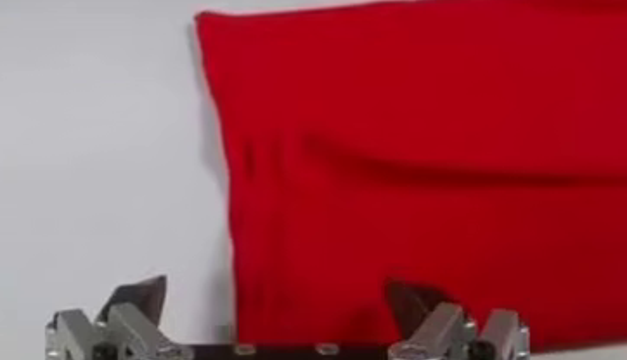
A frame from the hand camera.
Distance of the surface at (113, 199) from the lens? 12.8in
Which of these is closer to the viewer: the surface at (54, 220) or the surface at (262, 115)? The surface at (54, 220)
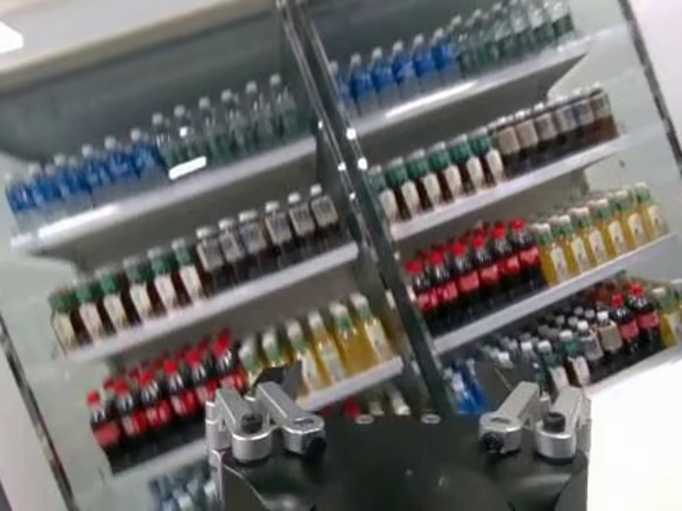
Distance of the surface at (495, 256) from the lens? 54.8in
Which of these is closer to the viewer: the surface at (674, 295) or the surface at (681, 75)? The surface at (674, 295)
